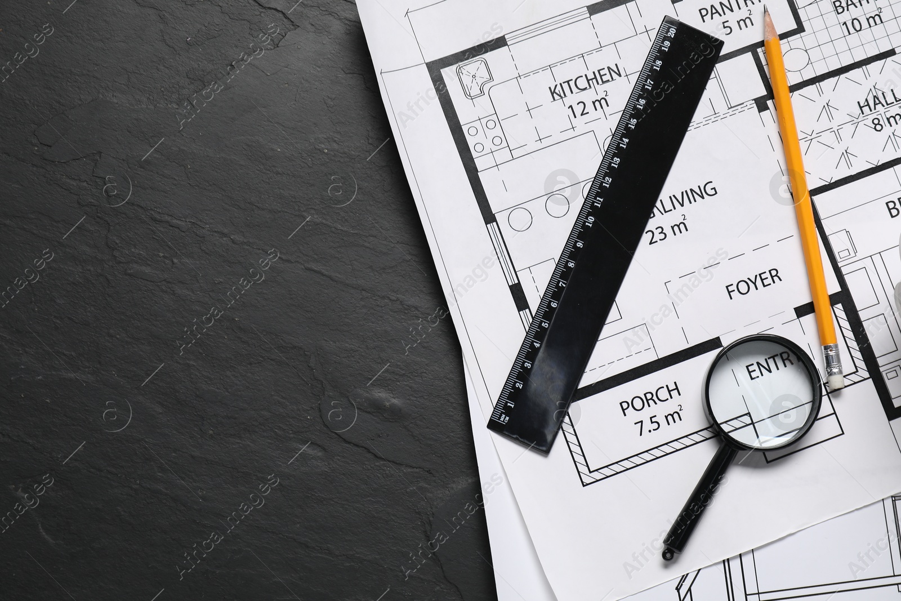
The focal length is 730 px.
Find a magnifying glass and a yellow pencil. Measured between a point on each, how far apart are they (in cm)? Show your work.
Magnifying glass: pixel (750, 414), depth ≈ 33.2 cm
Yellow pencil: pixel (801, 204), depth ≈ 34.6 cm
Offset in the image plane ≈ 10.2 cm
Depth offset = 34.6 - 33.2 = 1.4 cm
Straight-line distance = √(offset in the image plane² + depth offset²) = √(10.2² + 1.4²) = 10.3 cm
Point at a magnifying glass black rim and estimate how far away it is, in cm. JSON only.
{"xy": [804, 362], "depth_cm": 33.0}
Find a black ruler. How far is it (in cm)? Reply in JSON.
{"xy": [603, 237], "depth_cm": 34.9}
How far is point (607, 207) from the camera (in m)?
0.351
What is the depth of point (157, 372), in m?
0.354
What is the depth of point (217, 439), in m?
0.351
